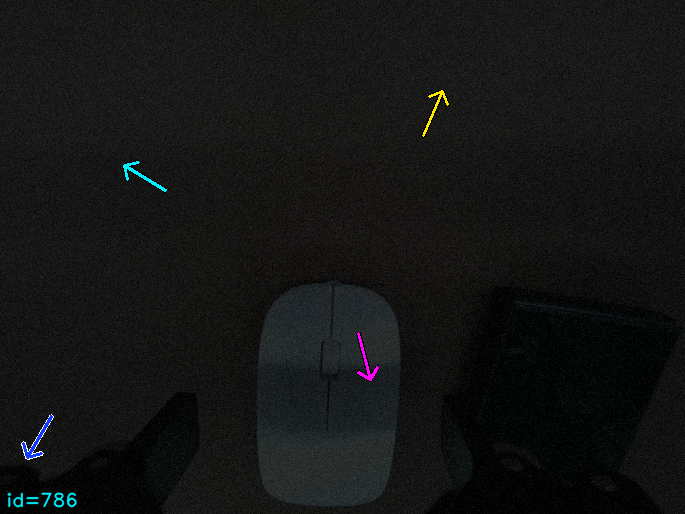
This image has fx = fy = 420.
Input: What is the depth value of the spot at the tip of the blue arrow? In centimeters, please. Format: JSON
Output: {"estimate_cm": 19.4}
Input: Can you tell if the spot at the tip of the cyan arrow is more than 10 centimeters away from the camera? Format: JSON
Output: {"estimate": true}
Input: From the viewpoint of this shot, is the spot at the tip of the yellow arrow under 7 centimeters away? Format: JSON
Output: {"estimate": false}
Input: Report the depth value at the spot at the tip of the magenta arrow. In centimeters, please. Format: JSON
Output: {"estimate_cm": 15.8}
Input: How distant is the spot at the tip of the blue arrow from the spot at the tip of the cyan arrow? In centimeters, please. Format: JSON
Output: {"estimate_cm": 15.0}
